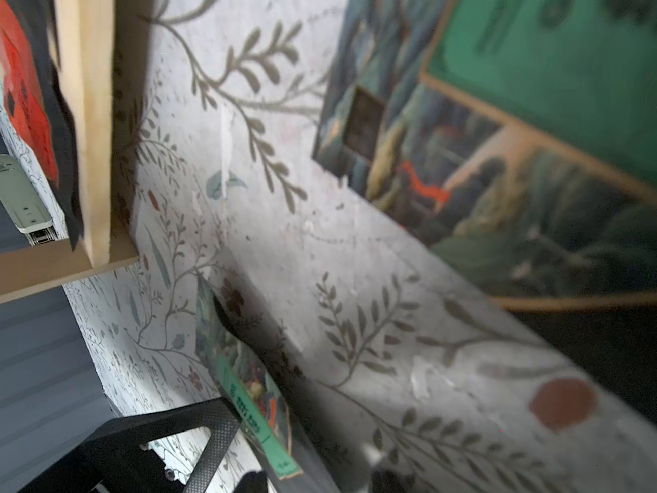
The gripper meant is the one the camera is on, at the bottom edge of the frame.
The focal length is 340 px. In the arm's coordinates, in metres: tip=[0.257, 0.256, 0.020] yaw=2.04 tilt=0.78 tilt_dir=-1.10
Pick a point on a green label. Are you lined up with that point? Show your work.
Green label: pixel (257, 429)
Spot straight below the gripper: (352, 462)
Gap right in the image ≈ -0.039 m
Gap up in the image ≈ -0.011 m, ignoring height (the point only appears above the landing spot because of the viewpoint)
Image right, in the arm's axes = (cos(yaw), sin(yaw)) = (cos(2.04), sin(2.04)) = (-0.452, 0.892)
Image up, in the arm's axes = (-sin(yaw), cos(yaw)) = (-0.892, -0.452)
Move = gap right · image right + gap up · image up = -0.039 · (-0.452, 0.892) + (-0.011) · (-0.892, -0.452) = (0.027, -0.030) m
New position = tip + move = (0.257, 0.256) + (0.027, -0.030) = (0.284, 0.226) m
Length of the move = √(0.027² + (-0.030)²) = 0.040 m
Lined up (within 0.02 m)? 0.040 ≥ 0.02, so no
